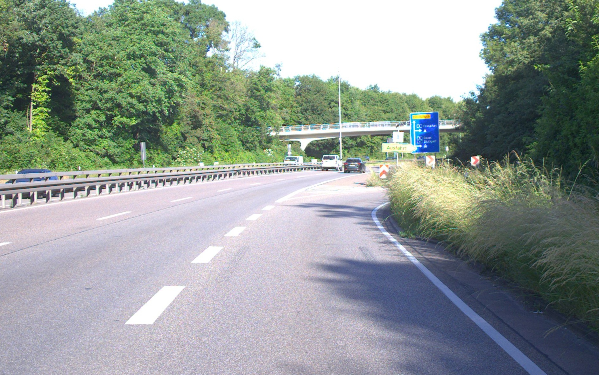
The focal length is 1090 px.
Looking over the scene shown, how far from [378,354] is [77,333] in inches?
108

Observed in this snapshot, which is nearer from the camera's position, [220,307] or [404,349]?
[404,349]

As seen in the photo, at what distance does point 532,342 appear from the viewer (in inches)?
364

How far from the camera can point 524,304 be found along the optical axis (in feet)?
39.0

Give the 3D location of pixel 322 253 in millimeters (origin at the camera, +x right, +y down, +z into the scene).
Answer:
(381, 1072, 17783)

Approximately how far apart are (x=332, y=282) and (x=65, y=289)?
3.30 m

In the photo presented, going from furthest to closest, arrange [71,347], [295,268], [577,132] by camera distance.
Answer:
[577,132], [295,268], [71,347]

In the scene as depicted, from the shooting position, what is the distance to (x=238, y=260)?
647 inches

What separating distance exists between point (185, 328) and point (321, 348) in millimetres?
1576

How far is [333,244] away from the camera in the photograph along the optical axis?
64.4 ft

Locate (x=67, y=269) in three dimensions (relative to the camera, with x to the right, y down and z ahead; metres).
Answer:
(-3.17, 1.11, 14.90)

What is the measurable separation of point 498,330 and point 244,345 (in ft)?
8.03

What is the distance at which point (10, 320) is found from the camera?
1016 cm

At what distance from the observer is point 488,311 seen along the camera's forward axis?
36.8ft

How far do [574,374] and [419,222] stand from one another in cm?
1506

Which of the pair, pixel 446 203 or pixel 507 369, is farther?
pixel 446 203

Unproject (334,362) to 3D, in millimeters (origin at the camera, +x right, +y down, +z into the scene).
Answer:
(262, 1320, 8318)

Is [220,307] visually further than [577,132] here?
No

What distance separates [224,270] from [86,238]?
651cm

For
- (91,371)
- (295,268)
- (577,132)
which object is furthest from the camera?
(577,132)

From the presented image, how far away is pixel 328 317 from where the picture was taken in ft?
35.4

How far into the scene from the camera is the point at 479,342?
919cm

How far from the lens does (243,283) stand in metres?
13.4
